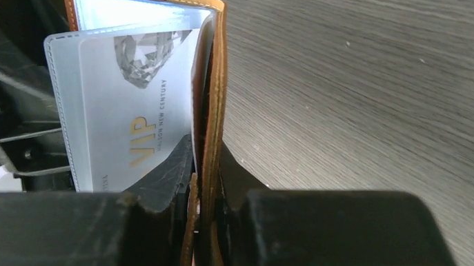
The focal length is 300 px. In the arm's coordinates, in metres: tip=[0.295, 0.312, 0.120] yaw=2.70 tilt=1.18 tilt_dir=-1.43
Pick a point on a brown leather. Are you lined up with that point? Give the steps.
Brown leather: at (210, 160)
Spot straight below the gripper: (202, 142)
Gap right in the picture ~ 0.046 m
Gap up in the picture ~ 0.001 m
Picture right, in the arm's axes = (cos(yaw), sin(yaw)) = (cos(2.70), sin(2.70)) = (-0.904, 0.427)
Picture up, in the arm's axes = (-sin(yaw), cos(yaw)) = (-0.427, -0.904)
Move = gap right * picture right + gap up * picture up = 0.046 * (-0.904, 0.427) + 0.001 * (-0.427, -0.904) = (-0.042, 0.019) m
New position = tip + move = (0.295, 0.312) + (-0.042, 0.019) = (0.253, 0.331) m
Distance to move = sqrt((-0.042)**2 + 0.019**2) = 0.046 m
Lined up (within 0.02 m)? 0.046 >= 0.02, so no
